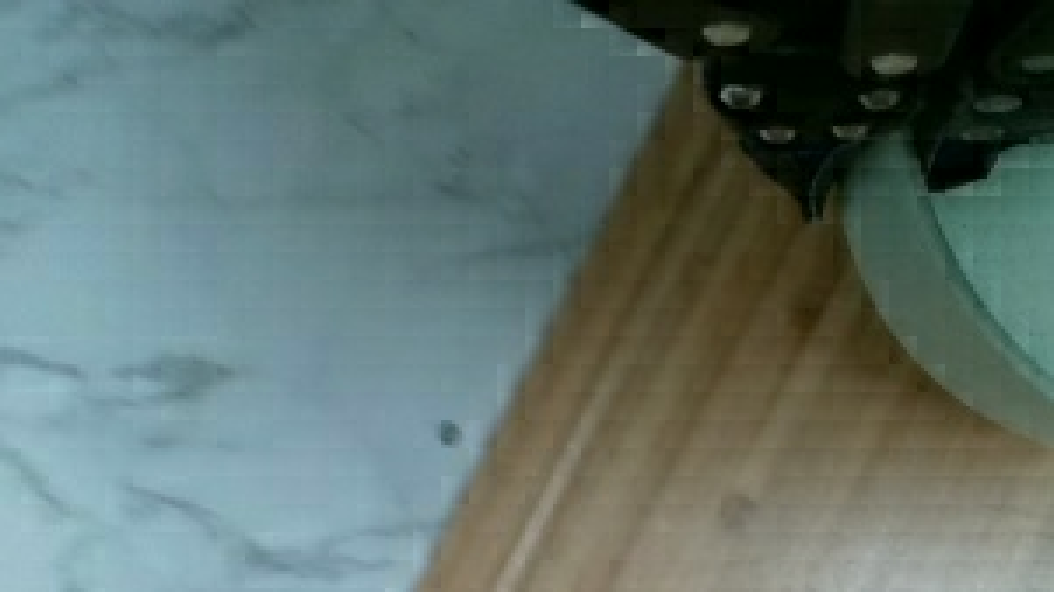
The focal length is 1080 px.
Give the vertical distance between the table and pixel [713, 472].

2 centimeters

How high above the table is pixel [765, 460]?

2 centimeters

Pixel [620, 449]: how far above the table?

2 centimeters

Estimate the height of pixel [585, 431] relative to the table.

2 centimeters

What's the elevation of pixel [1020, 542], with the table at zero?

2 centimeters

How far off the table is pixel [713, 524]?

2 centimeters

